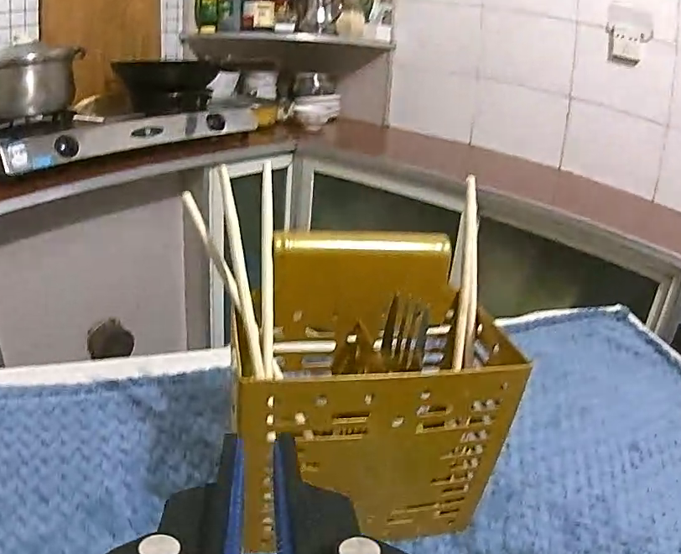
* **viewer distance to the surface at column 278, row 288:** 282 millimeters
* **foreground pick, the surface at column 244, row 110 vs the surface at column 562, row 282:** the surface at column 562, row 282
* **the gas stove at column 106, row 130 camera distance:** 1009 millimeters
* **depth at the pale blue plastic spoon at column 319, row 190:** can't see any pale blue plastic spoon
